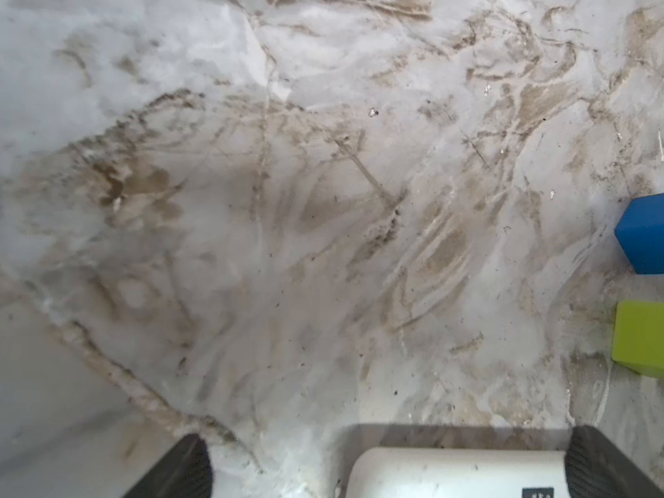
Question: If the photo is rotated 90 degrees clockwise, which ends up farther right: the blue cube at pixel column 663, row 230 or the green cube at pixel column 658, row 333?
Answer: The blue cube

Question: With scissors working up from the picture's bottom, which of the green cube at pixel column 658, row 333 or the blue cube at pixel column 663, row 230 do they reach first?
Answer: The green cube

